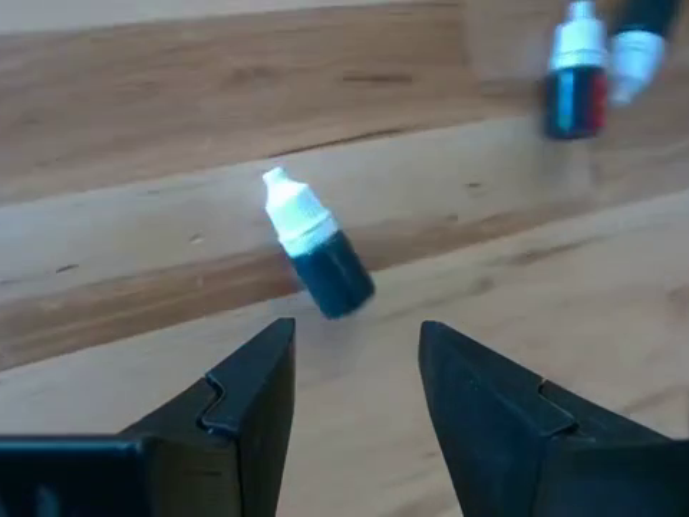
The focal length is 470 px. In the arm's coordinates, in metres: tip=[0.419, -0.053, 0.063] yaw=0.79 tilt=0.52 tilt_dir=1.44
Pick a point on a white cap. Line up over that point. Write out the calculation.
White cap: pixel (302, 220)
Going straight down, the gripper lands at: (292, 314)
Gap right in the picture: about -0.003 m
Gap up in the picture: about 0.031 m
Picture right, in the arm's axes = (cos(yaw), sin(yaw)) = (cos(0.79), sin(0.79)) = (0.704, 0.710)
Picture up, in the arm's axes = (-sin(yaw), cos(yaw)) = (-0.710, 0.704)
Move = gap right * picture right + gap up * picture up = -0.003 * (0.704, 0.710) + 0.031 * (-0.710, 0.704) = (-0.024, 0.020) m
New position = tip + move = (0.419, -0.053) + (-0.024, 0.020) = (0.395, -0.033) m
Distance to move = sqrt((-0.024)^2 + 0.020^2) = 0.031 m
Lined up to begin with (within 0.02 m)? 0.031 >= 0.02, so no
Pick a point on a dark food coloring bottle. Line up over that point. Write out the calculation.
Dark food coloring bottle: pixel (335, 275)
Going straight down, the gripper lands at: (292, 314)
Gap right in the picture: about 0.009 m
Gap up in the picture: about 0.014 m
Picture right, in the arm's axes = (cos(yaw), sin(yaw)) = (cos(0.79), sin(0.79)) = (0.704, 0.710)
Picture up, in the arm's axes = (-sin(yaw), cos(yaw)) = (-0.710, 0.704)
Move = gap right * picture right + gap up * picture up = 0.009 * (0.704, 0.710) + 0.014 * (-0.710, 0.704) = (-0.004, 0.016) m
New position = tip + move = (0.419, -0.053) + (-0.004, 0.016) = (0.415, -0.037) m
Distance to move = sqrt((-0.004)^2 + 0.016^2) = 0.016 m
Lined up to begin with (within 0.02 m)? 0.016 < 0.02, so yes
